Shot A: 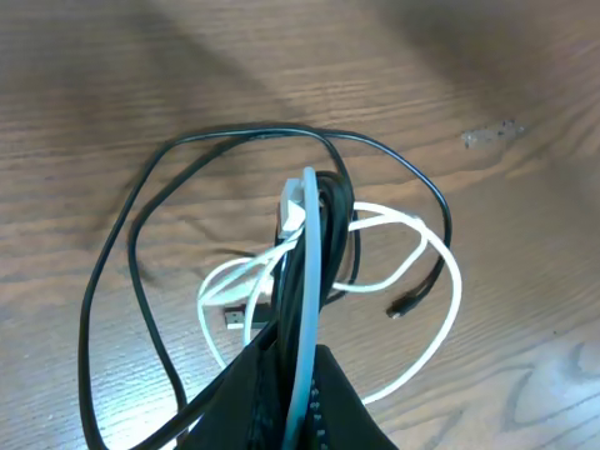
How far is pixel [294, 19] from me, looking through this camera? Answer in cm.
Approximately 32.1 cm.

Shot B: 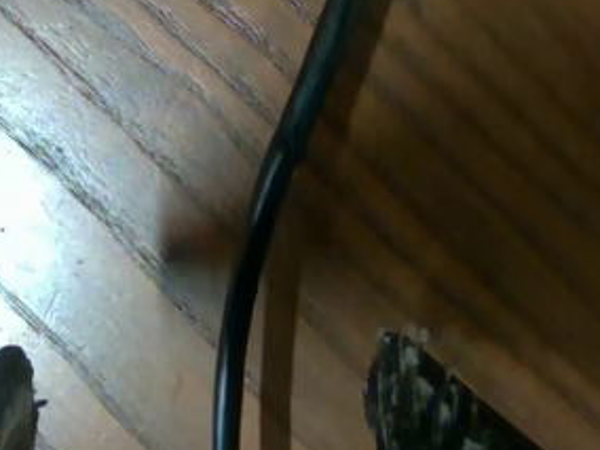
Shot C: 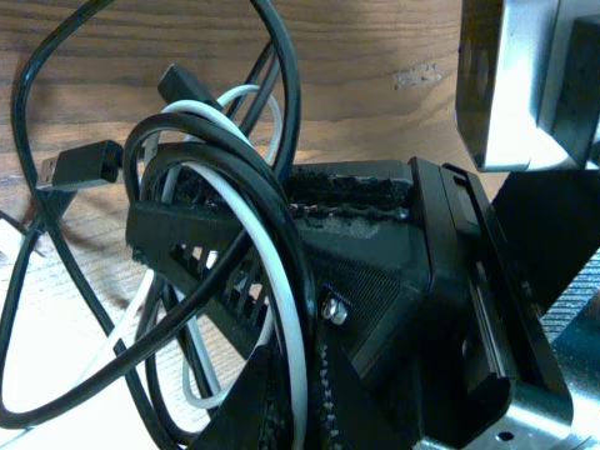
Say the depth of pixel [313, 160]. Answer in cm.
That's 29.4 cm.

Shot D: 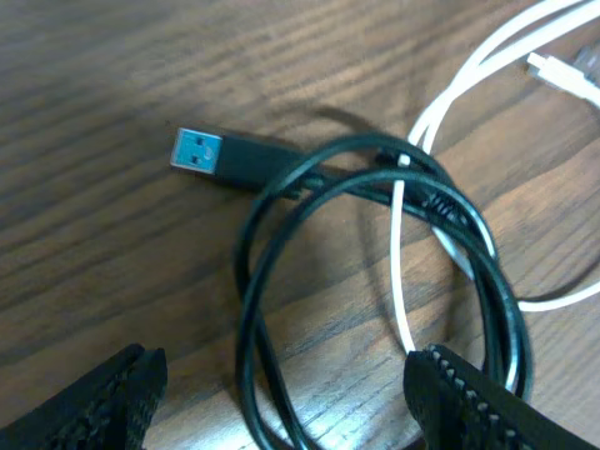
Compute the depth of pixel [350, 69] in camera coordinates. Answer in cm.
Roughly 14.3 cm.

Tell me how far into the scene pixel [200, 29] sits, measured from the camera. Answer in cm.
Estimated at 13.1 cm.

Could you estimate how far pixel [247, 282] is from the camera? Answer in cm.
12.2 cm.

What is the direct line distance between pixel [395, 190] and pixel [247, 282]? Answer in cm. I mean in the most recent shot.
Somewhere around 5.6 cm.

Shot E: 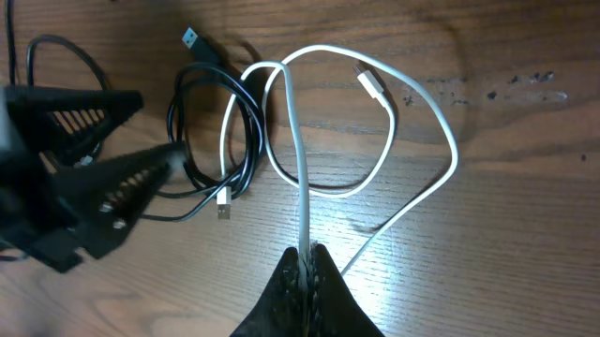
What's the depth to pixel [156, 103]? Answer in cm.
Depth: 26.4 cm.

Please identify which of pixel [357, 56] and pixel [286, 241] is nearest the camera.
Pixel [357, 56] is nearer.

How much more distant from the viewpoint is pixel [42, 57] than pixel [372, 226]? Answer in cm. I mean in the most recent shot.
by 9.3 cm

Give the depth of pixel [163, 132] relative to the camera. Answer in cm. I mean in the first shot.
It's 27.6 cm away.

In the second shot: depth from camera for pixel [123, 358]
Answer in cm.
12.2 cm.

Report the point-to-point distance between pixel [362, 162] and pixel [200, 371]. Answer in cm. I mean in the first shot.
About 20.0 cm apart.

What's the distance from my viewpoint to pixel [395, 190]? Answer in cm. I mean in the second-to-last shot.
I'd estimate 13.4 cm.

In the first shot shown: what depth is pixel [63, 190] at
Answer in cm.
Roughly 24.9 cm.

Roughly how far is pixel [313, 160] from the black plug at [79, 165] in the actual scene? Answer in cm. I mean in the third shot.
About 17.1 cm, straight-line.

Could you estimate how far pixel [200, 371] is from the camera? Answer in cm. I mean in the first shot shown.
Approximately 27.2 cm.

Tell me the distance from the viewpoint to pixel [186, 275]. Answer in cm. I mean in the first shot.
I'd say 27.3 cm.

